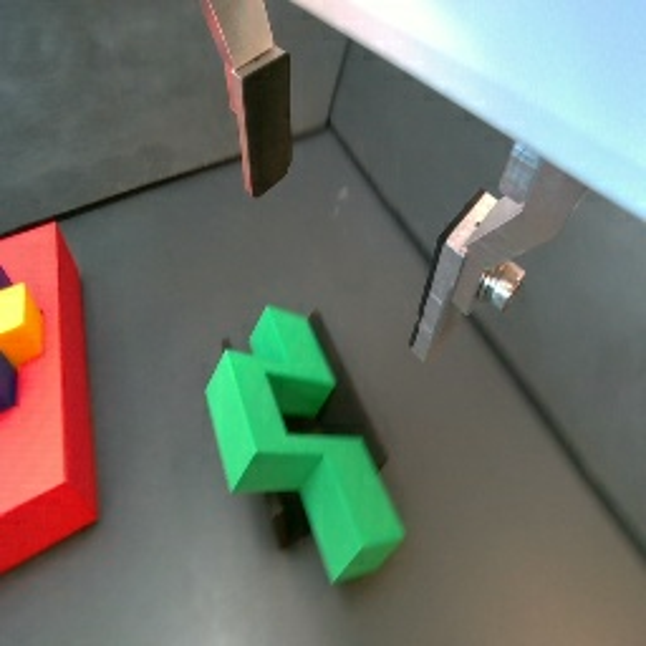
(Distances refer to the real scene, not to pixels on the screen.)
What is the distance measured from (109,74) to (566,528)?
1.943ft

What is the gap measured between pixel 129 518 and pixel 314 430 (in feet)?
0.490

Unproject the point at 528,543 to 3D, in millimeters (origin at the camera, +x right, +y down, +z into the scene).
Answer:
(154, 118, 282)

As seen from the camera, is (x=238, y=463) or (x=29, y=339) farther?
(x=29, y=339)

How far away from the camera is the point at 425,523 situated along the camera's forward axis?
0.956 feet

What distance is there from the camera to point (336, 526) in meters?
0.242

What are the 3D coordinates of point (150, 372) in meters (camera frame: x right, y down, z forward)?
(-0.153, 0.032, 0.366)

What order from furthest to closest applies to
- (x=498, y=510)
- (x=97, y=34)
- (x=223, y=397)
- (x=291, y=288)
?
(x=97, y=34) > (x=291, y=288) > (x=498, y=510) > (x=223, y=397)

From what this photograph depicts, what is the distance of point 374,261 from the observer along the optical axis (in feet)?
1.433

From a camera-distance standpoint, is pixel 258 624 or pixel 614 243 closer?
pixel 258 624

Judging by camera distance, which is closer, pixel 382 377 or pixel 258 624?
pixel 258 624

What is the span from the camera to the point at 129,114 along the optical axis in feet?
1.621

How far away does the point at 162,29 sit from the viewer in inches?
19.62

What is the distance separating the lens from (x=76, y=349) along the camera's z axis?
13.86 inches

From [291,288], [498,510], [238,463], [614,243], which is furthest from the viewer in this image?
[291,288]

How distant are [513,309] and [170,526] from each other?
0.322 meters

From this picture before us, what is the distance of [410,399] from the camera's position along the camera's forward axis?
34.6cm

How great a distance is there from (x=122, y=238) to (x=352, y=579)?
0.381m

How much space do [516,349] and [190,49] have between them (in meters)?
0.473

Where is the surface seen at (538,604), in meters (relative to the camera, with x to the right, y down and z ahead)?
(0.150, 0.141, 0.263)

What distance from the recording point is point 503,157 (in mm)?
390

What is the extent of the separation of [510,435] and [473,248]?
265mm

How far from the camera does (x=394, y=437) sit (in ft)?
1.075
